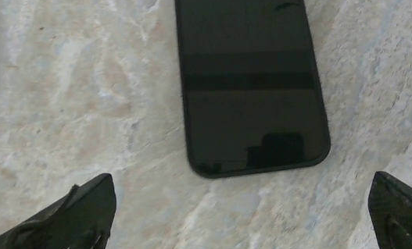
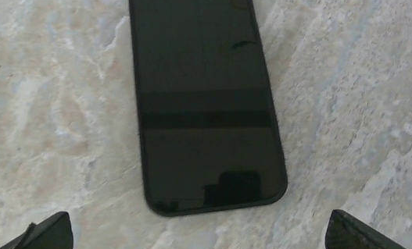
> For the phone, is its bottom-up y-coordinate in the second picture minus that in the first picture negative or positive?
negative
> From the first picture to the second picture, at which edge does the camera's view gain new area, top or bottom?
top
